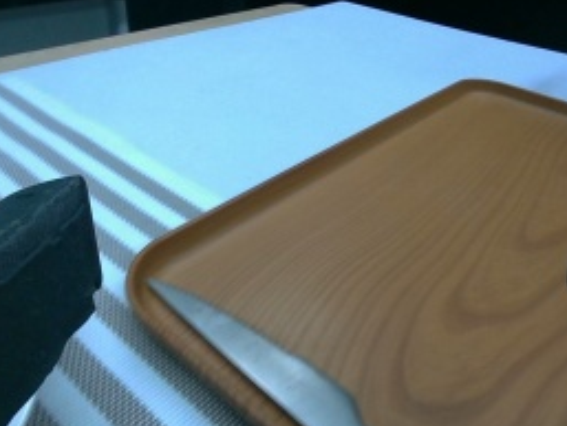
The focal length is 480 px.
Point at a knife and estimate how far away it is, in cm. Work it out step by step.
Location: (305, 391)
Opposite edges: (264, 392), (296, 356)
Size in the image = √((296 − 264)² + (392 − 356)²) = 48 px
True size ≈ 1.8 cm
Depth = focal length × true size / size in the image = 480 × 1.8 / 48 = 18.0 cm
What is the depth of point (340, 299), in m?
0.208
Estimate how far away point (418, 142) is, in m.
0.339
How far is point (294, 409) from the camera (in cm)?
16.2
